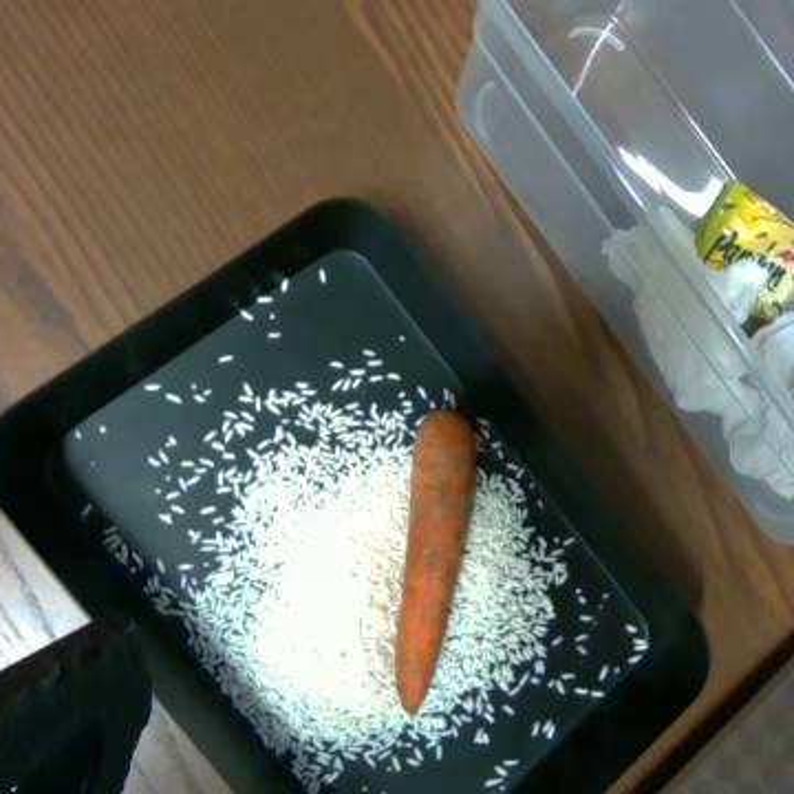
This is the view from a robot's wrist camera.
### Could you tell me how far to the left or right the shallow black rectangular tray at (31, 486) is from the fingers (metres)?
0.181 m left

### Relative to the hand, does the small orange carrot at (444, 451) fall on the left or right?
Left

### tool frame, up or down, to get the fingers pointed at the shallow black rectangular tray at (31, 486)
Down

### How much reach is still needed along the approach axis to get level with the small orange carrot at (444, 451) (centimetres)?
19.8 cm

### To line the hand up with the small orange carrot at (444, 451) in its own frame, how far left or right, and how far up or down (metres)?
0.015 m left / 0.085 m down

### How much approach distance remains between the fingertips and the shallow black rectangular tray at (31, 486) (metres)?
0.171 m

